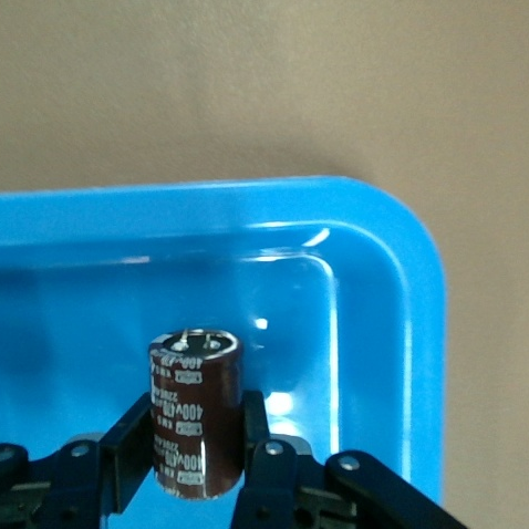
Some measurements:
What distance is the blue tray at (56, 284) from the camera at? Answer in a sentence. -> Along the camera's viewing axis, the blue tray at (56, 284) is 15.0cm out.
Give me the depth of the dark maroon capacitor at (196, 363). Answer in a sentence. -> The dark maroon capacitor at (196, 363) lies at roughly 12.3cm from the camera.
Planning a pinch grasp on the dark maroon capacitor at (196, 363): how wide is it? Answer in a sentence. -> The dark maroon capacitor at (196, 363) is approximately 2.7cm in width.
Along its longest axis, how long is the dark maroon capacitor at (196, 363)? Answer in a sentence. -> The maximum extent of the dark maroon capacitor at (196, 363) is roughly 5.1cm.
